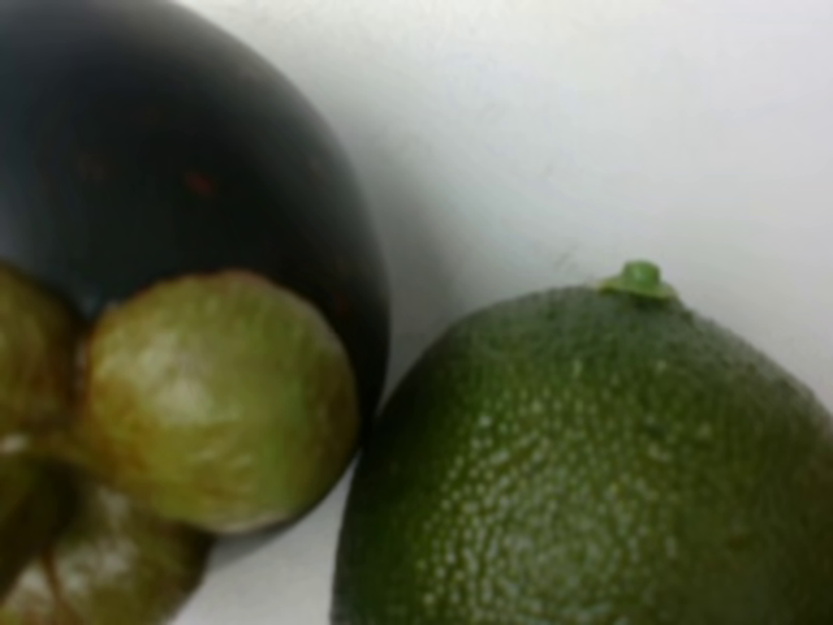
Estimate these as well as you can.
Prompt: Alignment to the citrus seen at x=586, y=456, two components please: lateral and vertical. Roughly is fine. Answer in a sentence.
Response: Translate 11 millimetres right and 36 millimetres up.

Prompt: how do i move the hand so it points straight at the mangosteen seen at x=171, y=168, left/right and up/down
Roughly is fine. Tell me briefly.
Response: Just 26 millimetres left and 58 millimetres up.

Prompt: Quick one: depth of the citrus seen at x=586, y=456? Roughly is fine. Tell me briefly.
Response: 69 millimetres from the camera.

